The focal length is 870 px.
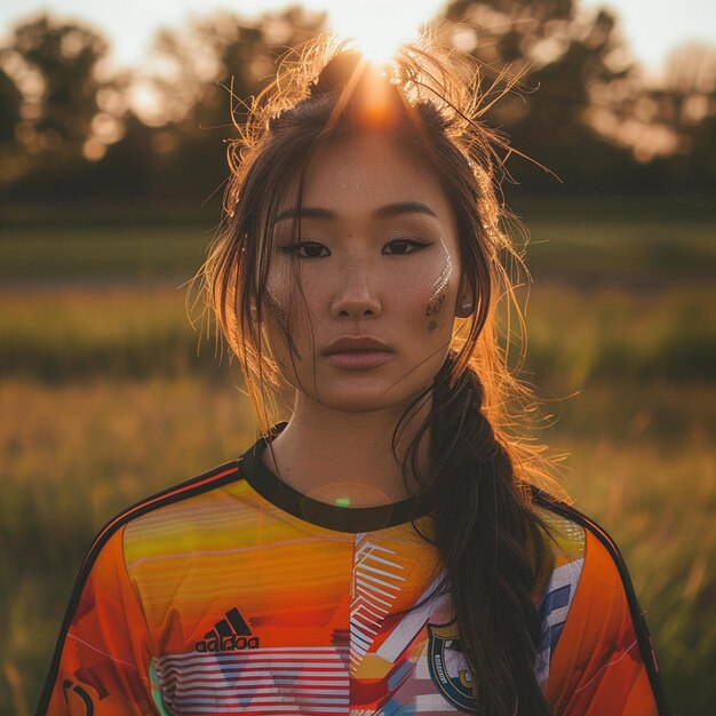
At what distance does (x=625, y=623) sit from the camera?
152 cm

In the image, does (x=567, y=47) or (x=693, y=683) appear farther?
(x=567, y=47)

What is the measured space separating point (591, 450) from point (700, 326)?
3.50m

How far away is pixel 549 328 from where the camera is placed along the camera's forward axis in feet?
23.3

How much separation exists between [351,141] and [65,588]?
2647mm

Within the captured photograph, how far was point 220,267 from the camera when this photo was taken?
1.73 meters

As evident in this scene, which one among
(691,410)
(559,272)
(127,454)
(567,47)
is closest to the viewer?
(127,454)

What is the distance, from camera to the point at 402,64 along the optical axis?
5.81ft

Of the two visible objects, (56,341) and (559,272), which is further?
(559,272)

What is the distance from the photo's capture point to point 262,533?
154cm

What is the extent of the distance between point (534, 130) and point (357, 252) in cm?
3462

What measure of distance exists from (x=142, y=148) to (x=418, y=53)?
39.7m

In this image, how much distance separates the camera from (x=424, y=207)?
1.56 meters

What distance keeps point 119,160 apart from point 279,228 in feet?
133

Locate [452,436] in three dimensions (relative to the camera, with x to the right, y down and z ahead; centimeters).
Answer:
(19, 15, 172)

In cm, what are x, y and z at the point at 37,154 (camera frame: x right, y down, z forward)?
(-1566, -991, 4262)

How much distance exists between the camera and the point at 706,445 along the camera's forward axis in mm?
5082

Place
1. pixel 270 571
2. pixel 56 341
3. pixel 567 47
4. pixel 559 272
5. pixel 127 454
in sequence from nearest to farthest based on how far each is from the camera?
pixel 270 571 < pixel 127 454 < pixel 56 341 < pixel 559 272 < pixel 567 47

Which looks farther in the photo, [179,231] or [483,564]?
[179,231]

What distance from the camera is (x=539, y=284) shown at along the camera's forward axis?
15312 millimetres

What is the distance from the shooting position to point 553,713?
1514mm

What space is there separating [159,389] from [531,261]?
1808cm

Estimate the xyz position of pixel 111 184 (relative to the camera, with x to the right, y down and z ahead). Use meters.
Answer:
(-11.58, -8.14, 41.03)
